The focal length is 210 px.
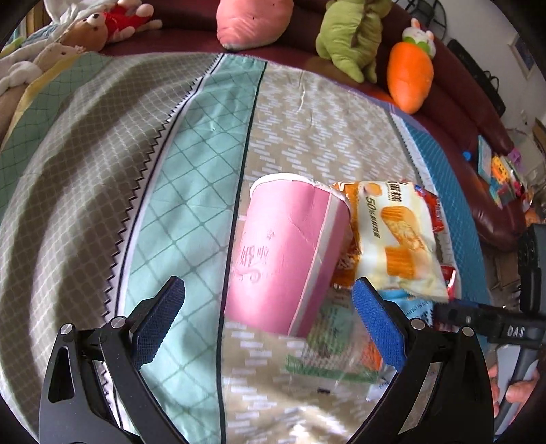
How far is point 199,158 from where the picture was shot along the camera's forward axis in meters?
0.184

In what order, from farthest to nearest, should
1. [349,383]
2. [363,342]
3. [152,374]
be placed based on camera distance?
[363,342], [349,383], [152,374]

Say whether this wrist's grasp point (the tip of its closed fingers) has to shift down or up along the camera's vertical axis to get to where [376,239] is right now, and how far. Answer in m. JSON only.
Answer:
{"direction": "up", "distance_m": 0.022}

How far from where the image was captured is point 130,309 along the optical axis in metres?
0.117

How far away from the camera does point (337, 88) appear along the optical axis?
1.089 ft

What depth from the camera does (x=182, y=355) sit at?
0.370 ft

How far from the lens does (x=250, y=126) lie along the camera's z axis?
219 millimetres

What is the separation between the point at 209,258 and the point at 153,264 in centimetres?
4.4

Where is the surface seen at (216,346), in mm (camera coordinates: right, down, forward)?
(-35, 85, 122)

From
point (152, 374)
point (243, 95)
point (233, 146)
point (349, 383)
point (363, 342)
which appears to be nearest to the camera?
point (152, 374)

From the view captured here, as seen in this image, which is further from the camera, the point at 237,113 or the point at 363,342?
the point at 237,113

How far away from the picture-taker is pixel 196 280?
13.9 centimetres

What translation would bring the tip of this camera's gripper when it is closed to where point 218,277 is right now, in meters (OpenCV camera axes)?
(-0.035, 0.005, 0.014)

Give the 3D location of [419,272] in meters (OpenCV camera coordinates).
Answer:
(0.106, 0.036, 0.116)

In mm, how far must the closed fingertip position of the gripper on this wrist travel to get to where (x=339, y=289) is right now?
71

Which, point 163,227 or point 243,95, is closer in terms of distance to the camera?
point 163,227

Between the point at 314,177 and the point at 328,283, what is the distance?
5.05 inches

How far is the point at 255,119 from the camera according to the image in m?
0.227

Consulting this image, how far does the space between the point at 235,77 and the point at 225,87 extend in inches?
1.50

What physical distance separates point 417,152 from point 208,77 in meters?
0.406

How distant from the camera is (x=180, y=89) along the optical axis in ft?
0.737

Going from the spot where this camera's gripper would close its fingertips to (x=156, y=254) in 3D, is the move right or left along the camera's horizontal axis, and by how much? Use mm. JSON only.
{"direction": "left", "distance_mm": 83}

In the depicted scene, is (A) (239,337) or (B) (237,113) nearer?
(A) (239,337)

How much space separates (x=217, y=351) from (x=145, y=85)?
32.7 cm

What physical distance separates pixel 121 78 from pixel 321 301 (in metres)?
0.379

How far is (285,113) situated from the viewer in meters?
0.247

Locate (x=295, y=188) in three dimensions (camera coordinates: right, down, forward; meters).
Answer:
(0.015, -0.017, 0.109)
